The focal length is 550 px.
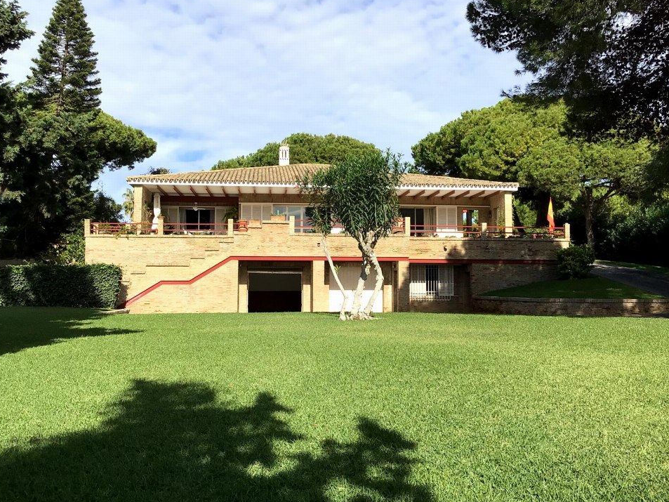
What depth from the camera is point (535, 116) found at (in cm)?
3484

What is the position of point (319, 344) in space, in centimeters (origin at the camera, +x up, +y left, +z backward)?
(-184, 31, -1094)

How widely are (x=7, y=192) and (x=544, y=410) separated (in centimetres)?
1086

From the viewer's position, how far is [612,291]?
2133 centimetres

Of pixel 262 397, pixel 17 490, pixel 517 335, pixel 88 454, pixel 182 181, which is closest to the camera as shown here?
pixel 17 490

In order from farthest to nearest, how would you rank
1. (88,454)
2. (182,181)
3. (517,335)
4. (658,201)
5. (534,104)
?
(182,181) > (658,201) > (534,104) > (517,335) > (88,454)

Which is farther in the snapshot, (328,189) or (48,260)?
(48,260)

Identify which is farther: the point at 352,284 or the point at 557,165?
the point at 557,165

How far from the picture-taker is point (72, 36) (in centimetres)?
3333

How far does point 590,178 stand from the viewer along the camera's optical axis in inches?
1309

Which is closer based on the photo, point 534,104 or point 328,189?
point 534,104

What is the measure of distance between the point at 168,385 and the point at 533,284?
21023 millimetres

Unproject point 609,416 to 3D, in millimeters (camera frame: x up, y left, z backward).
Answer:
(-1638, -2721, -5533)

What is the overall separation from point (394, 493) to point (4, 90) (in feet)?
33.3

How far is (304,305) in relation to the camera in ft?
82.4

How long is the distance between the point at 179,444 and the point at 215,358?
4.55m

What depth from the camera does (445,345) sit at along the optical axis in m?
10.7

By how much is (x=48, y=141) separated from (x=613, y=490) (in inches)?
482

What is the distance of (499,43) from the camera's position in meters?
15.2

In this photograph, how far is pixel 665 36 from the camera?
1377 cm

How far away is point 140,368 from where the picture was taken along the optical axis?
27.1 feet

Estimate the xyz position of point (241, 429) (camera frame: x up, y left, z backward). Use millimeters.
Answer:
(-1645, 862, -5114)

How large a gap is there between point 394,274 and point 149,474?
22383 millimetres
